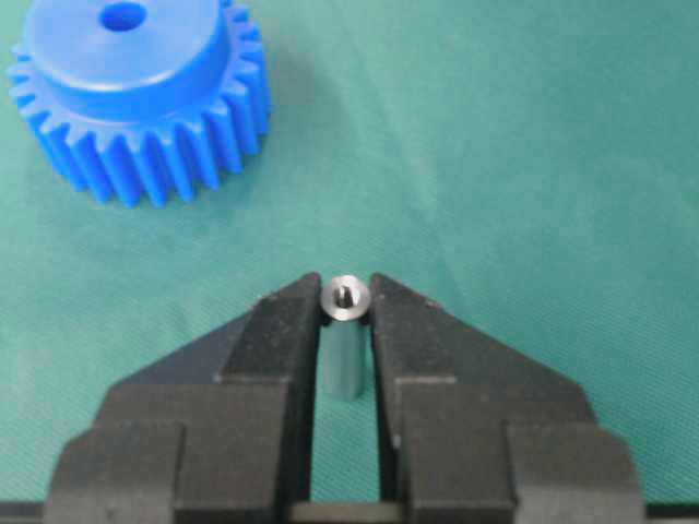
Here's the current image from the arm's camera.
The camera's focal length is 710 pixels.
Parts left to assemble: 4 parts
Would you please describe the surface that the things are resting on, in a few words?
A plain green surface
Is the separation between the point at (167,331) and the camera under 10 cm? True or false?
false
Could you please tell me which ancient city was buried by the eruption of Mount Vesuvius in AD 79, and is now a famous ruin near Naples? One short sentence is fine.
The city was Pompeii.
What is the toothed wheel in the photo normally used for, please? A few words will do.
Transmitting rotation between machine parts
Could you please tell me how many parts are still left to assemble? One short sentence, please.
There are 4 parts left to assemble.
Camera distance of the point at (697,299)? (in centimeters)
21.2 cm
Check which of the point at (226,227) and the upright shaft at pixel (347,298) is farther from the camera.
the point at (226,227)
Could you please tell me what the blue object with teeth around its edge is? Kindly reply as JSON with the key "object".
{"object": "gear"}
